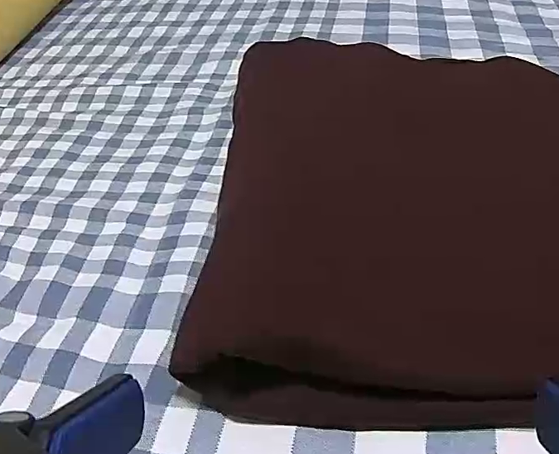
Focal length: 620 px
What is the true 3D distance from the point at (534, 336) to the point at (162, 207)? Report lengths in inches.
10.4 in

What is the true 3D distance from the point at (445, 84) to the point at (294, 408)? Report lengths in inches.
11.2 in

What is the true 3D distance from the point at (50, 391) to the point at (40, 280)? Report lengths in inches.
3.7 in

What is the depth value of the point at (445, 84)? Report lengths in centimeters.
44.9 cm

